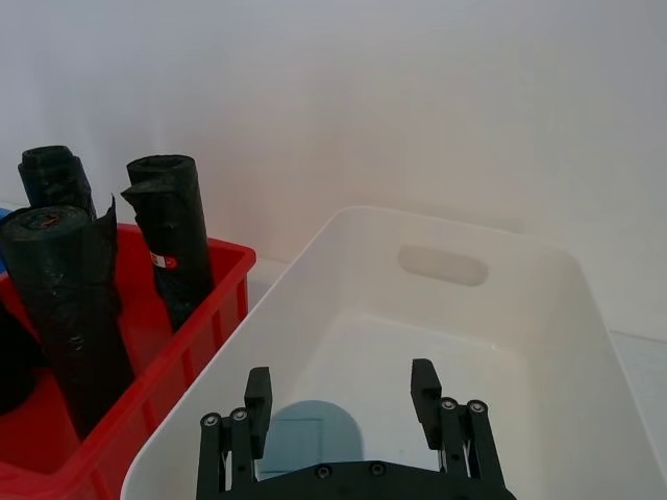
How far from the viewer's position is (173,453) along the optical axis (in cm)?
17.7

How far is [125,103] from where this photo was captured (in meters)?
0.45

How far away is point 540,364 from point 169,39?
0.45 metres

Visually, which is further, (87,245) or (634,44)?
(634,44)

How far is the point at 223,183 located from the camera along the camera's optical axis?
465 mm

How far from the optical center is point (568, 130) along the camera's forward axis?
0.33 metres

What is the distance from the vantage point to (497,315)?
355 mm

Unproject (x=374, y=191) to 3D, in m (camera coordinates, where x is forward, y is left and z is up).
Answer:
(0.415, -0.043, 0.060)

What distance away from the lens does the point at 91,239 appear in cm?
21.7

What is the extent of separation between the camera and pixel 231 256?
37.8cm

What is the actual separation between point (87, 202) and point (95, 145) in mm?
211

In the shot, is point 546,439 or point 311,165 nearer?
point 546,439

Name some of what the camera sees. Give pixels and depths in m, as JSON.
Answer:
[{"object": "white box", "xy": [500, 314], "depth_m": 0.353}, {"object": "swab tub", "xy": [302, 429], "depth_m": 0.292}]

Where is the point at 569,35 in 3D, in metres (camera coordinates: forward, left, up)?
(0.304, -0.178, 0.161)

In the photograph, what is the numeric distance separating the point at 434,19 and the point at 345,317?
10.48 inches

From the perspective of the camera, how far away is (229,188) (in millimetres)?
465

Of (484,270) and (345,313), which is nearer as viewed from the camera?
(484,270)

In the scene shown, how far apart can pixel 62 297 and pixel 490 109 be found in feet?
1.11
